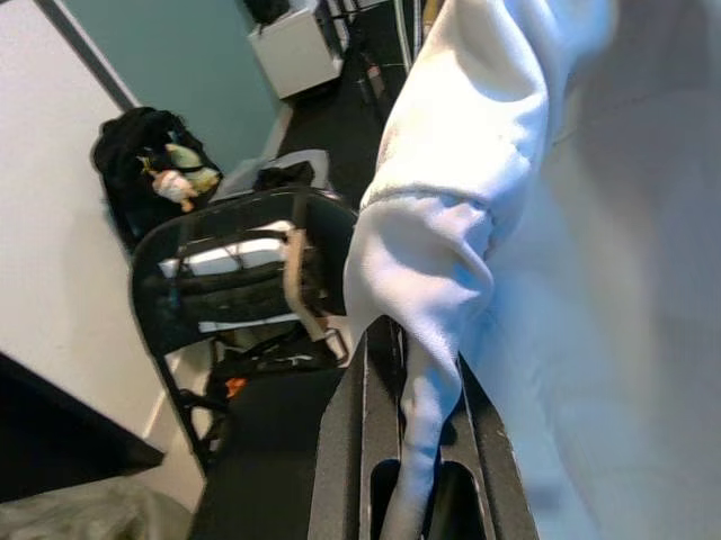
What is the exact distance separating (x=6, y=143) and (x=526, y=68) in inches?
46.19

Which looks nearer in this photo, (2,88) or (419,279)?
(419,279)

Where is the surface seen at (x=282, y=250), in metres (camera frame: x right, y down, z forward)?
(-0.098, -0.020, 0.547)

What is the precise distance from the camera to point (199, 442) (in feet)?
2.395

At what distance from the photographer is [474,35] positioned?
0.097m

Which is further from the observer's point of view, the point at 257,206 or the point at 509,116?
the point at 257,206

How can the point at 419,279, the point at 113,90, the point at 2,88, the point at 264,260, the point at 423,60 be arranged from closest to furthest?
the point at 419,279 → the point at 423,60 → the point at 264,260 → the point at 2,88 → the point at 113,90

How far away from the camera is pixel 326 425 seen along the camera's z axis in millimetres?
73

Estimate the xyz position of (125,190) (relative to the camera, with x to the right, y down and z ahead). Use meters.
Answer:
(-0.557, -0.179, 1.062)

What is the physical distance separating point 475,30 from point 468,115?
0.068 feet

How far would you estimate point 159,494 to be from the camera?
0.817m

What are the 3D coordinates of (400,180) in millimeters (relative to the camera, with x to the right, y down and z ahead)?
(7, -16, 83)

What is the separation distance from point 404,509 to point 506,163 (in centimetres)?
6.1

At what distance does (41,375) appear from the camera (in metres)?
0.918

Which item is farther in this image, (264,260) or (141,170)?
(141,170)

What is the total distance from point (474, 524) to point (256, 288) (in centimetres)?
50.7

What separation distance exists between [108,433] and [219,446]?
0.422m

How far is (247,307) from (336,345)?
647 millimetres

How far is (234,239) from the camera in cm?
57.2

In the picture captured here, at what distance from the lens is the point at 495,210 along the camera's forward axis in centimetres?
8.3

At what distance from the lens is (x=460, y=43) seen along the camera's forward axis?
3.90 inches

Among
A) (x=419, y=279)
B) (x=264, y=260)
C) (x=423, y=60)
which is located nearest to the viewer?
(x=419, y=279)

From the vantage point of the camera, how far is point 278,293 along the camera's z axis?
0.539 m
